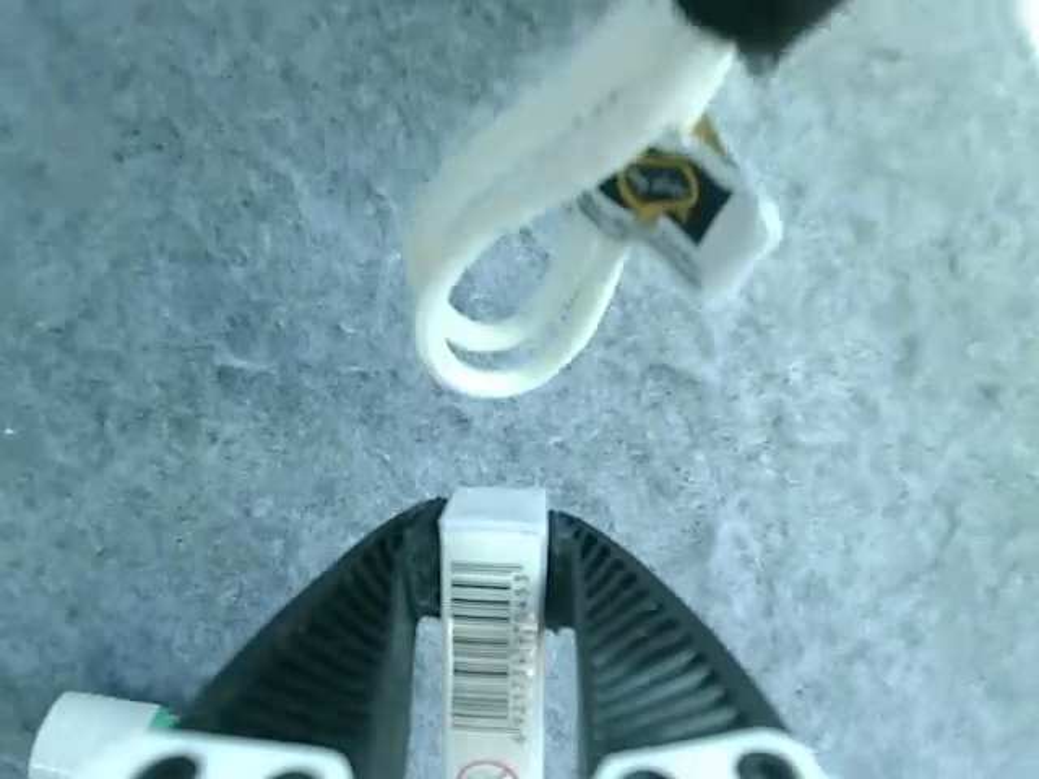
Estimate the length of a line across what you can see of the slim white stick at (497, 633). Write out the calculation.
Actual size: about 1.5 cm
Edge pixels: (445, 633), (543, 633)
Size in pixels = 543 - 445 = 98 px
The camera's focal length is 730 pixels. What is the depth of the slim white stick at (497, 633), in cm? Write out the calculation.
Distance from the camera = focal length * actual size / size in pixels = 730 * 1.5 / 98 = 11.2 cm
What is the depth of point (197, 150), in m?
0.179
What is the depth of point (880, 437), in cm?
21.6
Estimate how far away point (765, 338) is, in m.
0.208
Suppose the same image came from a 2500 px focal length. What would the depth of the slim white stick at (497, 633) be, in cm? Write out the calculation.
Distance from the camera = focal length * actual size / size in pixels = 2500 * 1.5 / 98 = 38.3 cm
